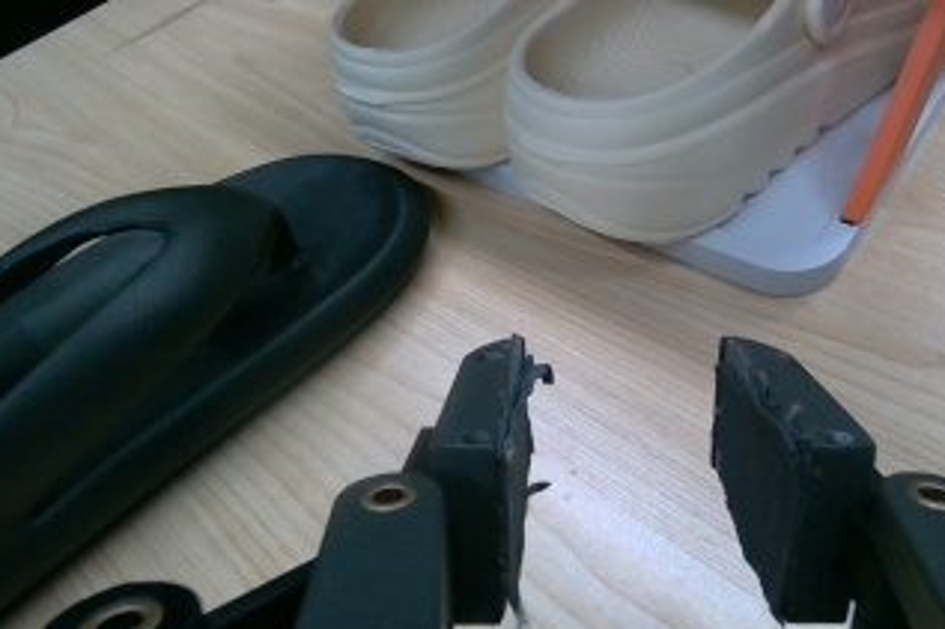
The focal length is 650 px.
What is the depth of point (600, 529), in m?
0.18
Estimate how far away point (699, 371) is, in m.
0.20
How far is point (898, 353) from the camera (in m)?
0.20
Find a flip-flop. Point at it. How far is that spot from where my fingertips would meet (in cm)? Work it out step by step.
Where the fingertips would meet: pixel (622, 395), depth ≈ 11.2 cm
Flip-flop: pixel (156, 314), depth ≈ 18.0 cm
Forward = object depth - fingertip depth = 18.0 - 11.2 = 6.8 cm
Right of the fingertips ≈ -12.5 cm
Down from the fingertips ≈ -1.8 cm
Straight-line distance = √(forward² + right² + down²) = √(6.8² + (-12.5)² + (-1.8)²) = 14.3 cm
